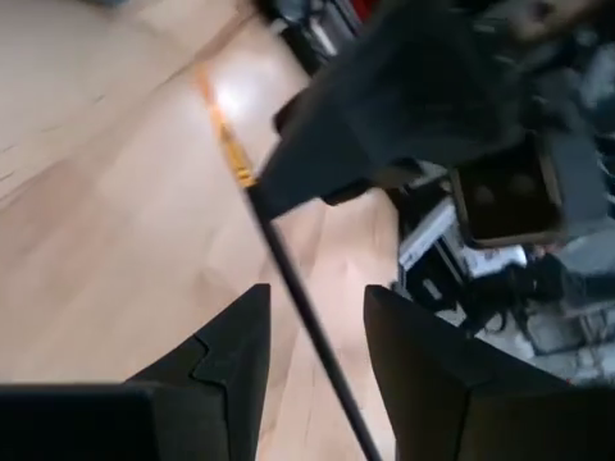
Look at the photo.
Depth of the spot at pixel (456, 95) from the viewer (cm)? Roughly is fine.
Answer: Roughly 13cm from the viewpoint.
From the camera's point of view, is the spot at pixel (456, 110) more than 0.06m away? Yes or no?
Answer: yes
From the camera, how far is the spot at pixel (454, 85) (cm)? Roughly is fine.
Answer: Approximately 13cm.
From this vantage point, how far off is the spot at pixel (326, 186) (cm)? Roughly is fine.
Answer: That's 13cm.
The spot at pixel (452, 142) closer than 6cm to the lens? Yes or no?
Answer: no
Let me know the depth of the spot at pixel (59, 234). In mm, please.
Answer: I'd say 178mm.
